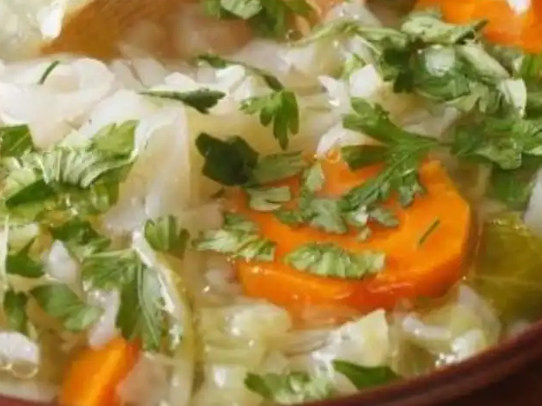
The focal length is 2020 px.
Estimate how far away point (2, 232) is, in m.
0.298
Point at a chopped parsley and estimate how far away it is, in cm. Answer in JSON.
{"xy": [64, 177], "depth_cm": 30.1}
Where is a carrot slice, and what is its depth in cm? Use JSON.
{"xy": [402, 245], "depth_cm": 29.7}
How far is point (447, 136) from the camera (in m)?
0.320
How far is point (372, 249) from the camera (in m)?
0.297
